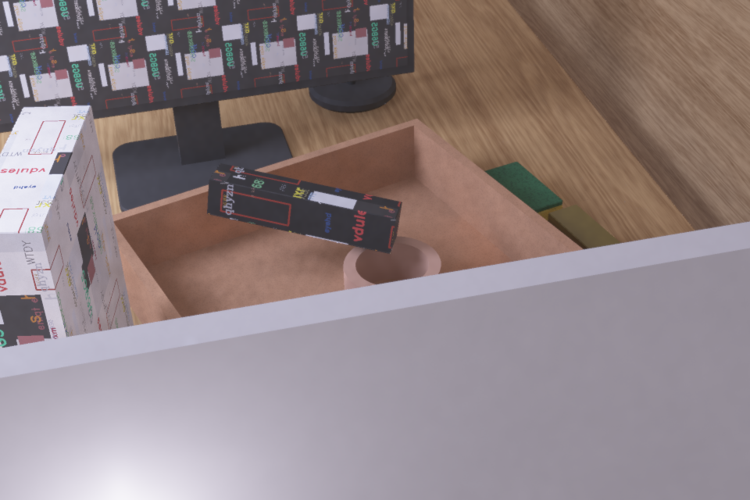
1. Can you tell how much farther the camera is from the spot at pixel (380, 90) than from the spot at pixel (195, 216)? [centimeters]
about 29 cm
2. What depth does the camera see the spot at pixel (205, 160) at? [centimeters]
about 147 cm
3. Say the depth of the monitor at (191, 71). [centimeters]
about 138 cm
4. Find out if the box at (304, 208) is farther than 150 cm from the camera
Write 1 for yes and 0 for no.
0
5. What's the distance to the spot at pixel (276, 63) from the camera position? [centimeters]
about 141 cm
6. Taking depth into account, what's the distance between the monitor at (191, 71) and the box at (304, 208)? [centimeters]
about 28 cm
7. Estimate the camera's range to the spot at pixel (380, 264). [centimeters]
about 126 cm
